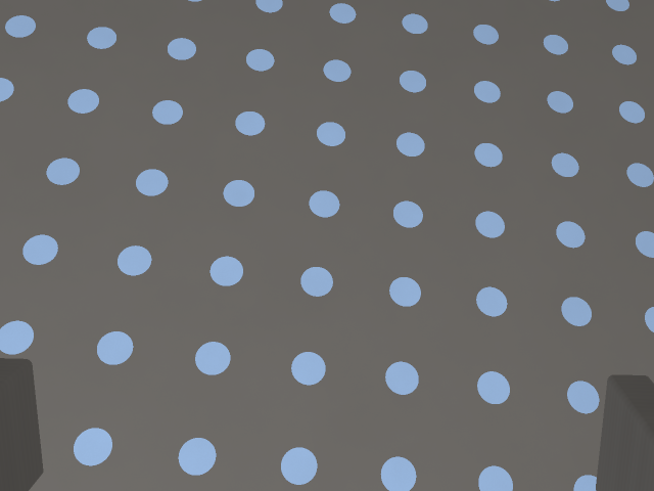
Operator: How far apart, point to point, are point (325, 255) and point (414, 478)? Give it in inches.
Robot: 5.9 in
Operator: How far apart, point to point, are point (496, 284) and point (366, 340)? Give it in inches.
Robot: 3.9 in
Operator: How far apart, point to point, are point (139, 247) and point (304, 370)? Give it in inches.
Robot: 5.2 in
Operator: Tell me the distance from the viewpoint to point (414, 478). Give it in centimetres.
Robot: 42.6 cm
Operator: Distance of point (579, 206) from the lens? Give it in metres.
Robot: 0.522 m
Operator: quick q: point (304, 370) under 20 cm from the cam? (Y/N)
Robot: N
